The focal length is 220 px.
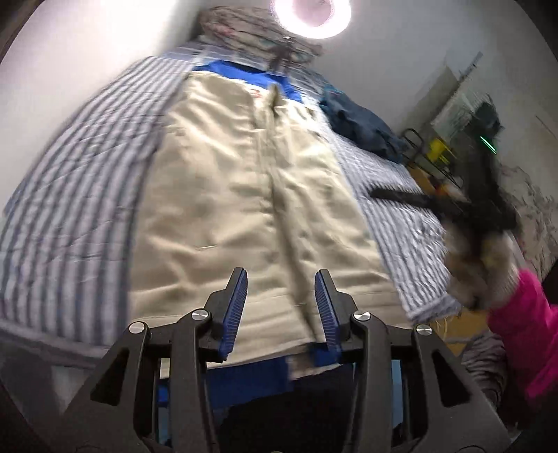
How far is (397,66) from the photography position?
148.8 cm

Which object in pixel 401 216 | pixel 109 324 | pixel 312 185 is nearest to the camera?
pixel 109 324

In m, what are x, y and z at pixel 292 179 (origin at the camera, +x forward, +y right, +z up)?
(0.309, 0.017, 0.061)

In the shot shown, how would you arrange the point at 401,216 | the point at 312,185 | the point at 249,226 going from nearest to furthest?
1. the point at 249,226
2. the point at 312,185
3. the point at 401,216

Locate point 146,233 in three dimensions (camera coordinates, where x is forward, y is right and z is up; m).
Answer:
(0.191, -0.137, -0.012)

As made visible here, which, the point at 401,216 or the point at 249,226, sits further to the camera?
the point at 401,216

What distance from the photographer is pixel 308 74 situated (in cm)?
120.0

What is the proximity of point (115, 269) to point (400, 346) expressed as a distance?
0.23m

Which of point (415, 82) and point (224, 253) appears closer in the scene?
point (224, 253)

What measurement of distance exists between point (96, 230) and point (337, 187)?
340 mm

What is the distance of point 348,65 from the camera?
149.3 cm

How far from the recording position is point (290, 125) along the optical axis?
39.8cm

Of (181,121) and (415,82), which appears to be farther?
(415,82)

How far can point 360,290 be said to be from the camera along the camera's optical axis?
0.23m

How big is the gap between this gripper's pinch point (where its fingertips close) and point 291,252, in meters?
0.11

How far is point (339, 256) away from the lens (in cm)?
25.9

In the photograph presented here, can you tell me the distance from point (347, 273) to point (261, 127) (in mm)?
266

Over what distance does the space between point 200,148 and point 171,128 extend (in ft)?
0.20

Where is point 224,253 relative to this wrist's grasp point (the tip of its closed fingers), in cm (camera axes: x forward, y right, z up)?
(7.7, -5.6, 0.4)

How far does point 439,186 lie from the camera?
1.80 meters

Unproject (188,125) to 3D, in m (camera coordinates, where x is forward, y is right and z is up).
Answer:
(0.262, -0.130, 0.135)

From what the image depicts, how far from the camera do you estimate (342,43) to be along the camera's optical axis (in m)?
1.30

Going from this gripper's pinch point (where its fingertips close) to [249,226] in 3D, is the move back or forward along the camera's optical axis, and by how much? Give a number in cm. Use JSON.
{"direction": "forward", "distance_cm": 10.6}

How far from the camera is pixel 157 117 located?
29.3cm

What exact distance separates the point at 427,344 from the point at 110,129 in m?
0.43

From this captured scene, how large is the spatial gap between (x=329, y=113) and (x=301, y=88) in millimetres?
362

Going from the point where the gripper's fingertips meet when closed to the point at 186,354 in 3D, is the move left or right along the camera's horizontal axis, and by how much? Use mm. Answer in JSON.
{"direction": "left", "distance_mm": 30}
